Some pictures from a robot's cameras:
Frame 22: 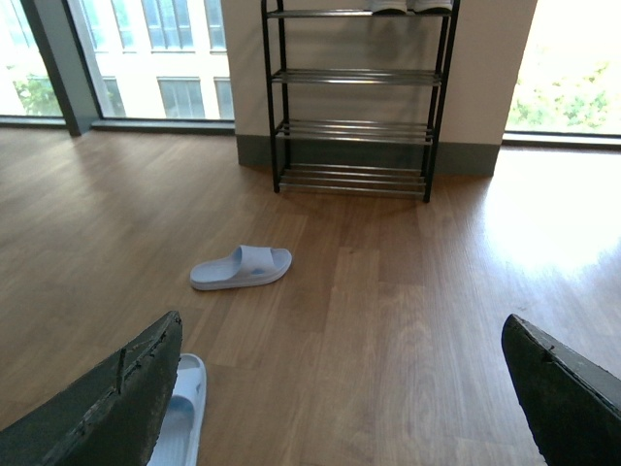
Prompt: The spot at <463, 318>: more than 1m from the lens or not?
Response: nope

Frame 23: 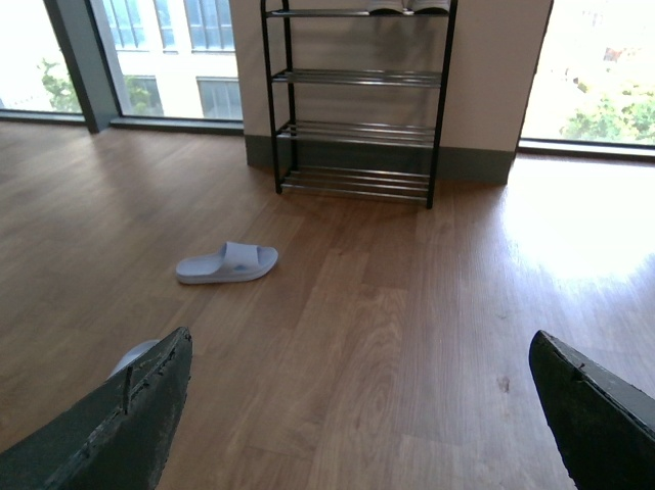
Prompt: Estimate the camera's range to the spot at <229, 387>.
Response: 0.708m

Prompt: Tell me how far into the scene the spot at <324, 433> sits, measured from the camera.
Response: 0.634m

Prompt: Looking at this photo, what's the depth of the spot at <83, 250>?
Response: 1.069m

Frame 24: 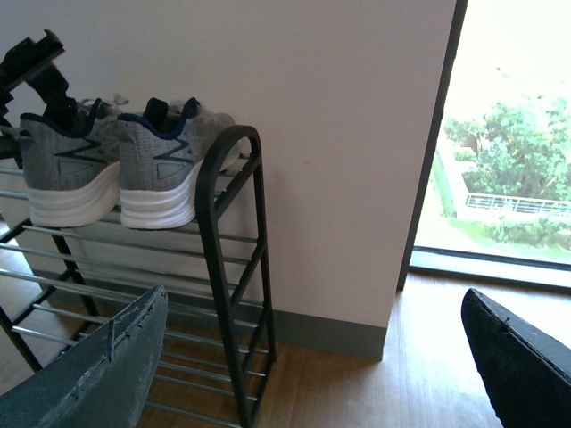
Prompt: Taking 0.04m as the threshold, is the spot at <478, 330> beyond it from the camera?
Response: yep

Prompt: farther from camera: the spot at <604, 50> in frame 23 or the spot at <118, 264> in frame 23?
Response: the spot at <604, 50> in frame 23

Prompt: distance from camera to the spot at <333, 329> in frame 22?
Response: 0.780m

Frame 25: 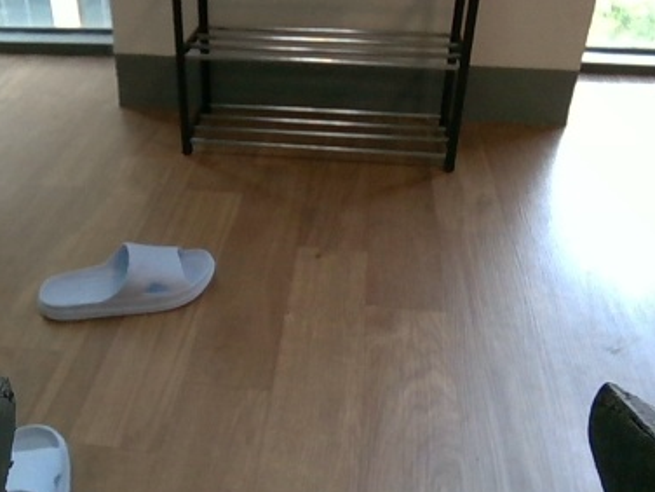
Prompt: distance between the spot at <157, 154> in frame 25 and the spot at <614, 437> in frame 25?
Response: 1.278m

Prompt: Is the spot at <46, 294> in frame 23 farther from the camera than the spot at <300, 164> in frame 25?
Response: nope

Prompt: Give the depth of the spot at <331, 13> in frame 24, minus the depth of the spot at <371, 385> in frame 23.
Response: -0.250m

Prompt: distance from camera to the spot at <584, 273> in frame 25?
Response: 1.056m

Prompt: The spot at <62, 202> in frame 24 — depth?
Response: 0.366m

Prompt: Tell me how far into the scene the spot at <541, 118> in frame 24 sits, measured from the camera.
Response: 0.909m

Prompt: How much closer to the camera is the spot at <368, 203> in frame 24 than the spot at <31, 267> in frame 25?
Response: 0.369m

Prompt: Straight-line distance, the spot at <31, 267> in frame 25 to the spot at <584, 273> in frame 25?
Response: 0.804m

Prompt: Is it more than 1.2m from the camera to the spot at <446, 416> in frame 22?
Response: nope

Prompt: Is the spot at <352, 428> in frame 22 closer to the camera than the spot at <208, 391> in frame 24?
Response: yep

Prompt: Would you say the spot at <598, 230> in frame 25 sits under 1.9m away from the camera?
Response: yep

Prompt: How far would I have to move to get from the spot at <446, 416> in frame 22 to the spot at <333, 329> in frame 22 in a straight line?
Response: 0.258m

